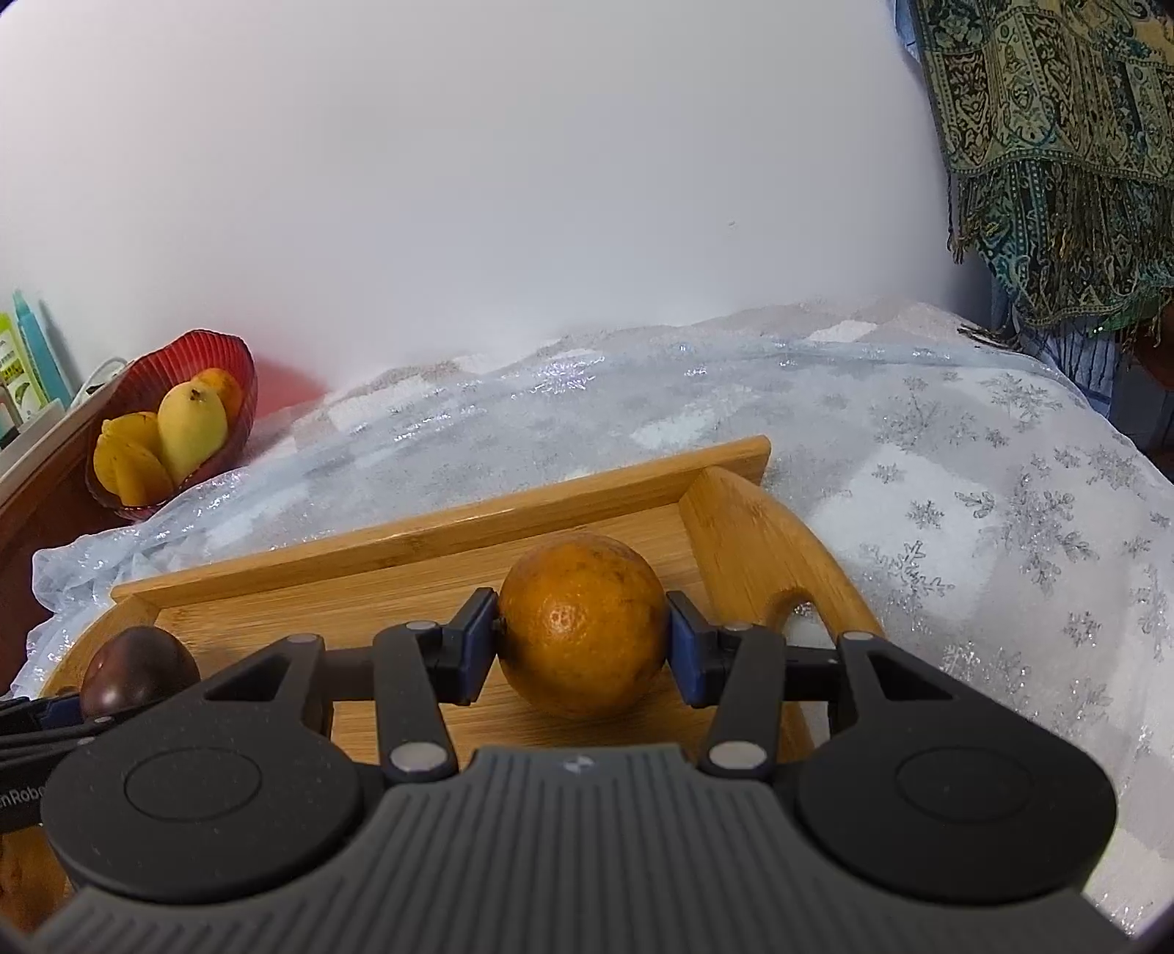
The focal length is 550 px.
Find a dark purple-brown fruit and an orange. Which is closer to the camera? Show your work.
Dark purple-brown fruit: at (144, 664), depth ~ 15.5 cm
Orange: at (585, 607), depth ~ 11.6 cm
Compare the depths: 11.6 < 15.5
Closer to the camera: orange
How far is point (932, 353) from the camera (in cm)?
31.4
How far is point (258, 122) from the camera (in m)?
0.392
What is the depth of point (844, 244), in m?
0.461
